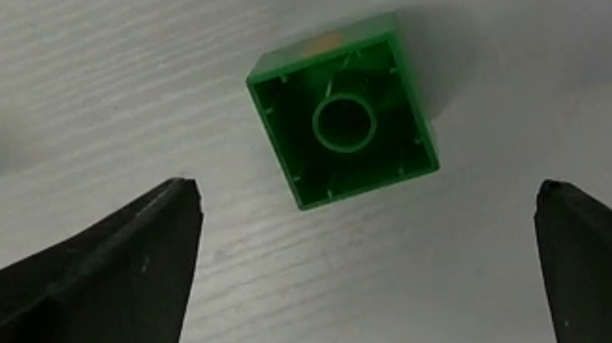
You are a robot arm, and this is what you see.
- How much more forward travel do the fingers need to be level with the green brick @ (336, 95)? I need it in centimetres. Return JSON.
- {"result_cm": 1.6}
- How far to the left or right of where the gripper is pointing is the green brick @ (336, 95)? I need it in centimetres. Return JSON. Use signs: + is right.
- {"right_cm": -0.6}
